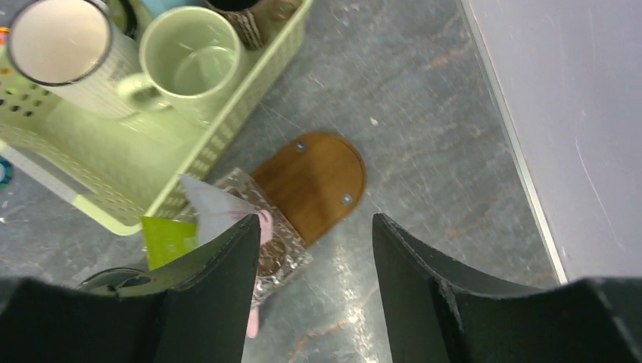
Q1. I need to know whether the tray located at (110, 162) is less than 5 inches from the hand's fingertips.
1: No
2: Yes
A1. 1

